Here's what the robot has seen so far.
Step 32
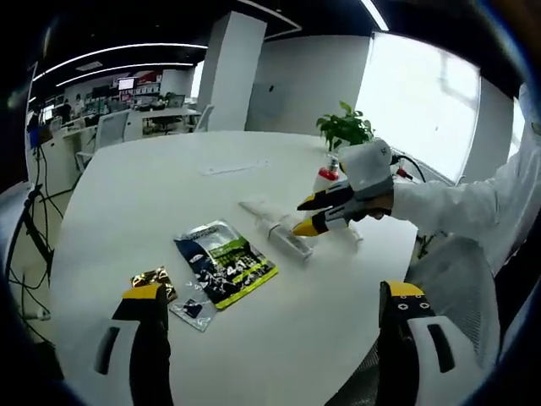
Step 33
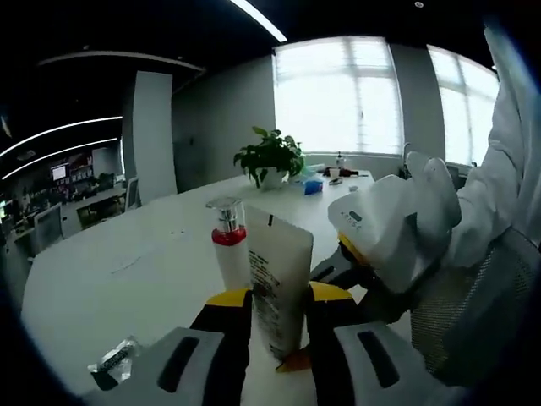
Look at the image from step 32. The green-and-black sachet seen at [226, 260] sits 27 cm from the camera.
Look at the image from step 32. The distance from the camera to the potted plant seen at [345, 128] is 92 cm.
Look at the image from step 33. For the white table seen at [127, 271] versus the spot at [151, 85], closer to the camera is the white table seen at [127, 271].
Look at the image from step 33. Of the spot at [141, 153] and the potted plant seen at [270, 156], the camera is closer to the potted plant seen at [270, 156].
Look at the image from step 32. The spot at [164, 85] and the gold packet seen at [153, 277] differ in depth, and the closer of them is the gold packet seen at [153, 277].
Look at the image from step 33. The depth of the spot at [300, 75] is 210 cm.
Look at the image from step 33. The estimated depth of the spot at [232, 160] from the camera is 288 cm.
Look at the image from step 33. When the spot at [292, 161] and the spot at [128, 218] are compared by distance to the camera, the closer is the spot at [128, 218].
